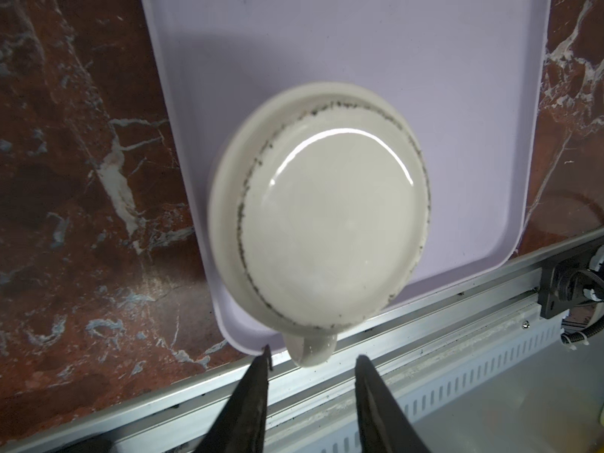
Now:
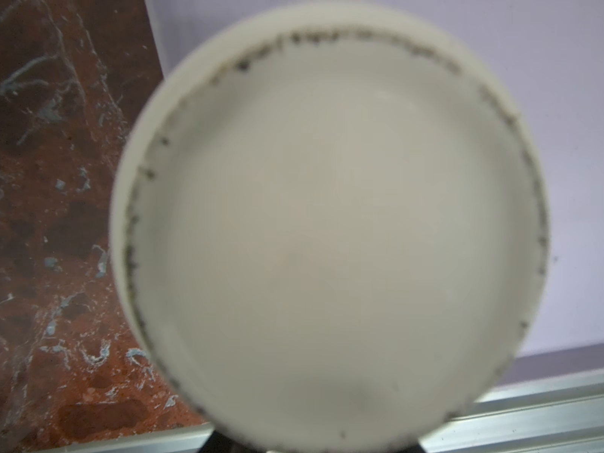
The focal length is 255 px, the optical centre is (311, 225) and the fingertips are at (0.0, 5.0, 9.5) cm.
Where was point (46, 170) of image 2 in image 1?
out of view
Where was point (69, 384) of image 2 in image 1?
[6, 373]
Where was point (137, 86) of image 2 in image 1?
[110, 54]
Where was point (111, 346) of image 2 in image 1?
[67, 321]
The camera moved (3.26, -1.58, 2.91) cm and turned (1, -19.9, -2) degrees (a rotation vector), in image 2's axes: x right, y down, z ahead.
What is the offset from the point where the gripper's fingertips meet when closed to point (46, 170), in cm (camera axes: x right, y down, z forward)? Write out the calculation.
In image 1: out of view, so can't triangulate
Depth ≈ 11.8 cm
Right of the camera = (x − centre x) × depth ÷ focal length = (46 − 311) × 11.8 ÷ 255 = -12.3 cm
Down from the camera = (y − centre y) × depth ÷ focal length = (170 − 225) × 11.8 ÷ 255 = -2.5 cm
From the fingertips = (right, down, depth) − fingertips = (-12.3, -2.5, 11.8) − (0.0, 5.0, 9.5) = (-12.3, -7.5, 2.3) cm
Would the fingertips close on that exact spot? no
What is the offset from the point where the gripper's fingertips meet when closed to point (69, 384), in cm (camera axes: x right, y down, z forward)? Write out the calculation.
In image 1: (6, 373)
Lens distortion: small
With the camera's turn undone = (6, 373) rotated by (-1, 19.9, 2) degrees = (158, 333)
Disparity in x = 158 − 69 = 89 px
Pixels from centre = 158 − 311 = -153 px
Depth = (focal length × move right − pixels from centre × move ahead) ÷ disparity = (255 × 3.26 − (-153) × 2.91) ÷ 89 = (831.3 − (-445.23)) ÷ 89 = 1276.53 ÷ 89 = 14.3 cm
Right of the camera ≈ -13.6 cm
Down from the camera ≈ 8.4 cm
From the fingertips = (right, down, depth) − fingertips = (-13.6, 8.4, 14.3) − (0.0, 5.0, 9.5) = (-13.6, 3.4, 4.8) cm
Would the fingertips close on that exact spot? no
